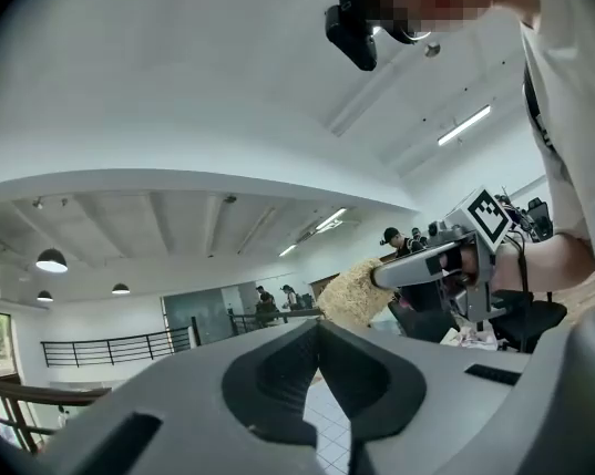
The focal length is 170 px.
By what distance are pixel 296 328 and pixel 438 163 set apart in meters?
4.90

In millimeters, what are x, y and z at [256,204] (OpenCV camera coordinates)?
(-958, -771, 3852)

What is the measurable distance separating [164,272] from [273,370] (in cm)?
606.7

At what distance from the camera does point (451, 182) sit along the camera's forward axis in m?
2.87

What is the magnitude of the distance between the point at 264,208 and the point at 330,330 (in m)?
4.16

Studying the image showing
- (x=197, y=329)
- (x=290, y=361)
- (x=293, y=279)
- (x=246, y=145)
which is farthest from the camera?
(x=293, y=279)

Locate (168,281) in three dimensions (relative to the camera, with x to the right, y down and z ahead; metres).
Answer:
(-3.938, 1.323, 4.456)

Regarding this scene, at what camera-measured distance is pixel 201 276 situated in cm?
503.4

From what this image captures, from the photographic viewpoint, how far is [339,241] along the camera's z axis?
528.0cm

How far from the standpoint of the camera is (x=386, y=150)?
3011mm

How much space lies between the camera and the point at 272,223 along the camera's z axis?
15.042ft

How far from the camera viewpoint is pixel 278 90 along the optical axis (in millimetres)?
1731

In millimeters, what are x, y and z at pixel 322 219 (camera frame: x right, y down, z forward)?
(725, -512, 4737)

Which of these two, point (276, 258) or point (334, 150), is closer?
point (334, 150)

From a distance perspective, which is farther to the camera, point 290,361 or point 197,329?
point 197,329

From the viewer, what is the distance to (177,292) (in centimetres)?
447.4

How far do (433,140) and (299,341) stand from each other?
460.9 centimetres

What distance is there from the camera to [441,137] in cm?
211.4

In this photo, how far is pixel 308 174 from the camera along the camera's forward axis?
1.62m

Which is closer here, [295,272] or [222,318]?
[222,318]

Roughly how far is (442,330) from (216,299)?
18.960 feet

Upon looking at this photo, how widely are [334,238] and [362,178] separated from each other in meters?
3.29

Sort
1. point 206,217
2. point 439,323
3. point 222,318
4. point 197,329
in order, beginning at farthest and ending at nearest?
point 222,318 > point 197,329 > point 206,217 > point 439,323
